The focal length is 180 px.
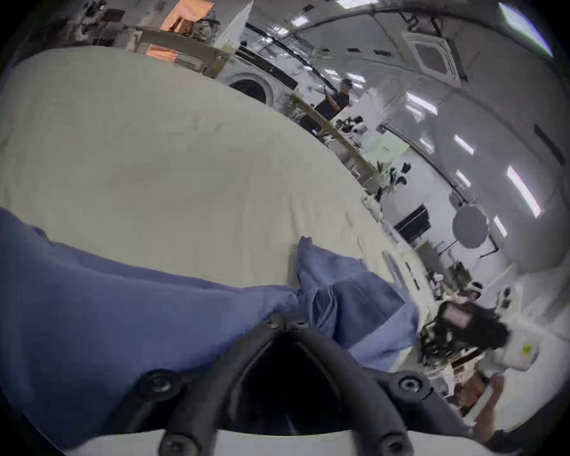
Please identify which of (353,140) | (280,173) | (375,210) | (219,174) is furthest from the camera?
(353,140)

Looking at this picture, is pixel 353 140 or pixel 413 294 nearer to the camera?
pixel 413 294

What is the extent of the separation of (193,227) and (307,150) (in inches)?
22.14

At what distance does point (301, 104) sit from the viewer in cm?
133.5

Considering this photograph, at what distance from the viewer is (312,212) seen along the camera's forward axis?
0.280 m

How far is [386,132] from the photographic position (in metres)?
4.577

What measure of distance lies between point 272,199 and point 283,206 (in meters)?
0.018

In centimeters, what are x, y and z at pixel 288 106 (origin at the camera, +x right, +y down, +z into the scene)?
(3.0, -108.1, 134.9)

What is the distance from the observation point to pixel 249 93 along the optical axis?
1167 millimetres

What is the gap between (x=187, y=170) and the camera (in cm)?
15.2

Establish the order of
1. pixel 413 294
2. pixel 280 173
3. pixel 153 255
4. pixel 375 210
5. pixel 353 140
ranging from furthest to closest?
1. pixel 353 140
2. pixel 375 210
3. pixel 413 294
4. pixel 280 173
5. pixel 153 255

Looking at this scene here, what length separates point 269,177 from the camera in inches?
10.17

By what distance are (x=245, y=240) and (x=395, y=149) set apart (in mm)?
5670

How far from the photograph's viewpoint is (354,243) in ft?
1.065

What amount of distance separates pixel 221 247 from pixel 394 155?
554.2cm

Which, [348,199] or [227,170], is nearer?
[227,170]

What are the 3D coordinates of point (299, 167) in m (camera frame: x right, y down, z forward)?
(0.033, -0.138, 0.387)

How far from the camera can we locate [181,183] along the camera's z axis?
0.139 metres

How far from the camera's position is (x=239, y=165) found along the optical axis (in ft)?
0.726

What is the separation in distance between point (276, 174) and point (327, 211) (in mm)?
120

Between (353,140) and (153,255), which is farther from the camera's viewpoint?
(353,140)

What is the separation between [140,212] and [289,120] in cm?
104.0

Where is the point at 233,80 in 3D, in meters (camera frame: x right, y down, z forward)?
(-0.392, -1.136, 1.027)
